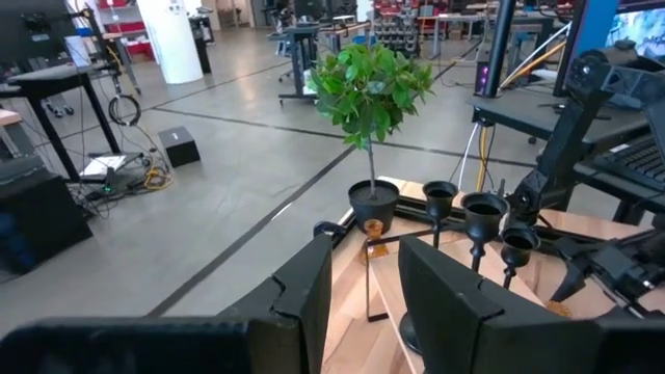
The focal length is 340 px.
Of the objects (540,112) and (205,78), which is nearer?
(540,112)

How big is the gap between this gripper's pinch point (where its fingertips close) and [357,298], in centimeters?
56.5

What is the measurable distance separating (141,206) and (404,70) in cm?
267.9

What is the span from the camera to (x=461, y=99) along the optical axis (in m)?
4.44

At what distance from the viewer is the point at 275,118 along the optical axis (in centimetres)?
418.8

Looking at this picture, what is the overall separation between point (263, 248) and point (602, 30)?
188.5 centimetres

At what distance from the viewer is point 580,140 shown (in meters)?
0.58

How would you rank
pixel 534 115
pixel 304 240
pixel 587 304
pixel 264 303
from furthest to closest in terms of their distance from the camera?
pixel 304 240 → pixel 534 115 → pixel 587 304 → pixel 264 303

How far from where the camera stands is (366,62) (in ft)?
1.95

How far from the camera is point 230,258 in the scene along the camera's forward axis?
6.810 feet

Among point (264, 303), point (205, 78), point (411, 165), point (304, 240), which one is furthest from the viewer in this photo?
point (205, 78)

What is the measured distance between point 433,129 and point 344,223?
10.151 ft

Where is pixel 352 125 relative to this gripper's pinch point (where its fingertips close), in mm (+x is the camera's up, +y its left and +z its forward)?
(138, -21, 506)

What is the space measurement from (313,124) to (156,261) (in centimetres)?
239.2

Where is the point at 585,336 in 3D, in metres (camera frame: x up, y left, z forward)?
(-0.016, -0.028, 0.037)

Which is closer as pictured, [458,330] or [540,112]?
[458,330]

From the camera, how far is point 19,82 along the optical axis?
2.42 metres

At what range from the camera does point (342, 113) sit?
599mm

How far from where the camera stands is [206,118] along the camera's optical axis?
14.373 ft

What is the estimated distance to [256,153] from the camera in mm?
3387

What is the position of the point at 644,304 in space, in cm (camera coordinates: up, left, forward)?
(-16.4, -44.2, 47.7)

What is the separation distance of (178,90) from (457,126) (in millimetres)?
4408

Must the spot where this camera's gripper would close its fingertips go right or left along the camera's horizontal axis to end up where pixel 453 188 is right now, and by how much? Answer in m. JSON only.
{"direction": "right", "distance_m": 0.103}

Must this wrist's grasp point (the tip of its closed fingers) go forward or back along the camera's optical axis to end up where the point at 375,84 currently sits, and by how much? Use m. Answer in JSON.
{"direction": "forward", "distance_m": 0.470}

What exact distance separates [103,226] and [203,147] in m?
1.38

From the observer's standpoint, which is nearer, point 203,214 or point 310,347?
point 310,347

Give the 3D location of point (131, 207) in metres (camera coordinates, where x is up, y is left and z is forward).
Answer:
(-0.137, 1.634, 2.676)
